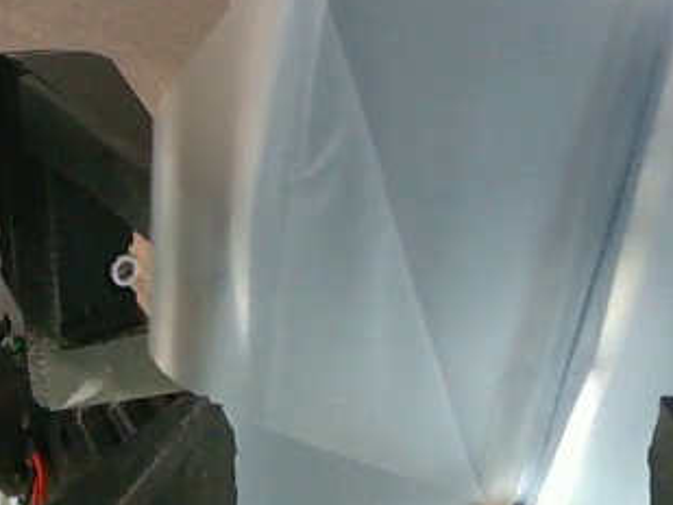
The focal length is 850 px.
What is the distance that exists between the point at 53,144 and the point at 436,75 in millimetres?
74

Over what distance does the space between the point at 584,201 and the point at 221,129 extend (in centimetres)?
5.4

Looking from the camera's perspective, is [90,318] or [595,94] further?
[90,318]

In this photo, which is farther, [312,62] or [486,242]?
[486,242]

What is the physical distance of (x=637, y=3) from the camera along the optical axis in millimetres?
112

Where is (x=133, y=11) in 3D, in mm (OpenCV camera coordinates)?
(-80, -95, 336)

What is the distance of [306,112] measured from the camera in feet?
0.33

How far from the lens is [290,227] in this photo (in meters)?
0.11

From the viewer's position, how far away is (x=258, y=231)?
4.15 inches

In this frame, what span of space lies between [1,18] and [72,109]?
438mm

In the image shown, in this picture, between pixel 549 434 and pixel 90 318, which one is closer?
pixel 549 434

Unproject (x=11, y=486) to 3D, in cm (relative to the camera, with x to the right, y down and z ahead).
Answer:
(-14.0, 10.0, 40.2)

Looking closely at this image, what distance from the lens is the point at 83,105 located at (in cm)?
14.4

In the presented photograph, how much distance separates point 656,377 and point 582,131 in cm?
3.6

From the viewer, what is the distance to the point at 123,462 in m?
0.08

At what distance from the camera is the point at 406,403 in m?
0.13

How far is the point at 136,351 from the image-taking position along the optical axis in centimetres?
14.4

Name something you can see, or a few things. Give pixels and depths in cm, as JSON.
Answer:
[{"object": "panels", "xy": [412, 212], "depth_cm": 11.2}]
